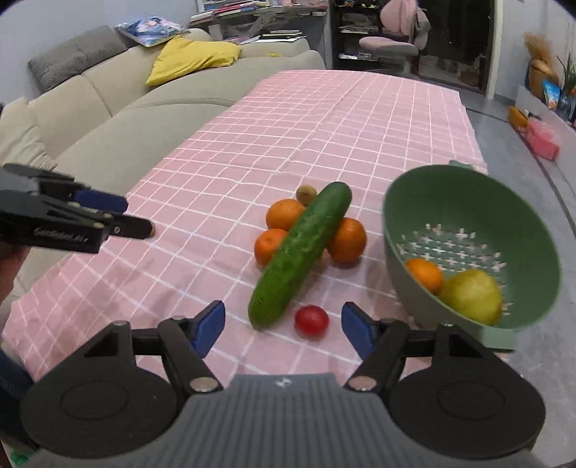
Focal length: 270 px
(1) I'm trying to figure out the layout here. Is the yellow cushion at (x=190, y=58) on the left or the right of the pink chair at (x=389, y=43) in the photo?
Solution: left
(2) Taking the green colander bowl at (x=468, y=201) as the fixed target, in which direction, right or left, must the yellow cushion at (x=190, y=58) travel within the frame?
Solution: right
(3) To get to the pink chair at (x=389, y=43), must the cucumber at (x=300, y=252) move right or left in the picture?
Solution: right
